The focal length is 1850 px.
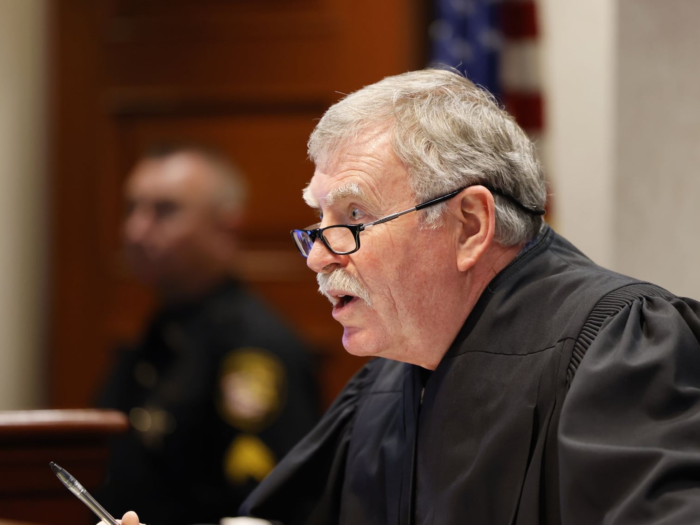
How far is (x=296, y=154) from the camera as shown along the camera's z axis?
8.04 metres

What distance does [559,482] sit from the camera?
7.91ft

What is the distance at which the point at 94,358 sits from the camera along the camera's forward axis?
852 cm

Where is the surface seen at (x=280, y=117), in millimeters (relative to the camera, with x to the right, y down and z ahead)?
(-303, -633, 8086)

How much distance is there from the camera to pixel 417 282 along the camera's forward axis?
3012mm

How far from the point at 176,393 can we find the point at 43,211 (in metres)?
2.18

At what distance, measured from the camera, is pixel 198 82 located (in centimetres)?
817

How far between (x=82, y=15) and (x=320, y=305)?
5.91 ft

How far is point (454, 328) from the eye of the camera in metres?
3.06

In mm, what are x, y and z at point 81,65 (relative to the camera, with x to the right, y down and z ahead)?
(-1240, -911, 8540)

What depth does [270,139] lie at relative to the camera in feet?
26.7

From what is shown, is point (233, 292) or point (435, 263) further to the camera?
point (233, 292)

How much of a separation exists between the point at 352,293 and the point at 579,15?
3159mm

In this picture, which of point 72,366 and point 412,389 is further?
point 72,366

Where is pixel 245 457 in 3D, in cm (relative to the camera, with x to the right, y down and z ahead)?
(-37, 68, 645)

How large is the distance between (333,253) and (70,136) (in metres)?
5.64

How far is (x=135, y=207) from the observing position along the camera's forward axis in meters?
7.36

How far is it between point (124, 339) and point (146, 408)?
62.7 inches

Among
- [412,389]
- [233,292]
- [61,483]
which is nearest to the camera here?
[412,389]

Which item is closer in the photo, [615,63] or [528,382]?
[528,382]

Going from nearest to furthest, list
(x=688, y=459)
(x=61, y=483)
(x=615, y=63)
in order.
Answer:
1. (x=688, y=459)
2. (x=61, y=483)
3. (x=615, y=63)

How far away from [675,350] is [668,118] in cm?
292

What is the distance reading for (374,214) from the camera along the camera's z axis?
3.04 metres
